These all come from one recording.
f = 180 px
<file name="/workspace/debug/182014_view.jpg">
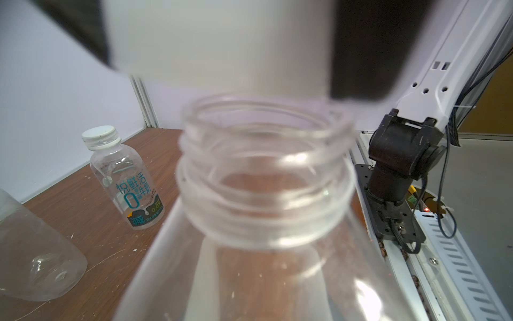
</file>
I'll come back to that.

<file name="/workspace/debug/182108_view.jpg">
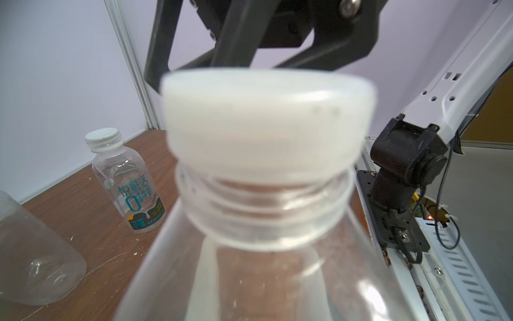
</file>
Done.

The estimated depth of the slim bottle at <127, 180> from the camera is 26 cm.
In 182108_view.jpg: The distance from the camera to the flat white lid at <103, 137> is 23 cm.
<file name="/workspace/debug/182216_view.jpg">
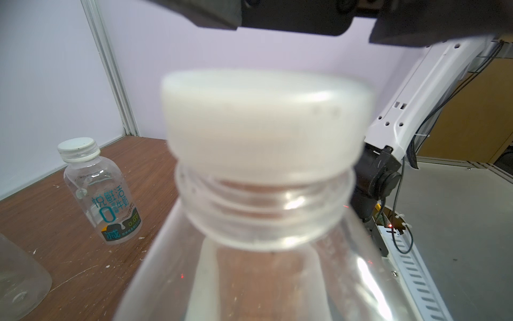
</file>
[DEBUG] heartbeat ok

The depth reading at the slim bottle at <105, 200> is 26 cm.
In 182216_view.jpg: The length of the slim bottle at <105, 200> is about 16 cm.
